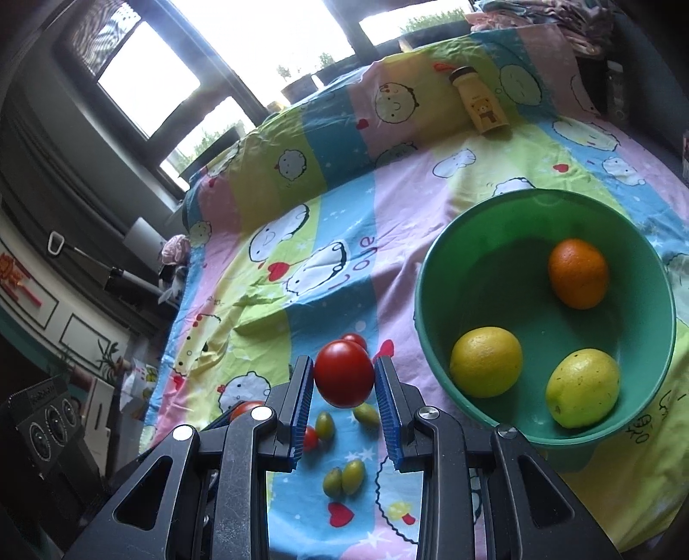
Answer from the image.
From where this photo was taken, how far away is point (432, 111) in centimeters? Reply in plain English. 42.0 cm or so.
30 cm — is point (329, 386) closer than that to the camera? Yes.
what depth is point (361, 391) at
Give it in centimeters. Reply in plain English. Point (361, 391) sits about 11.6 cm away.
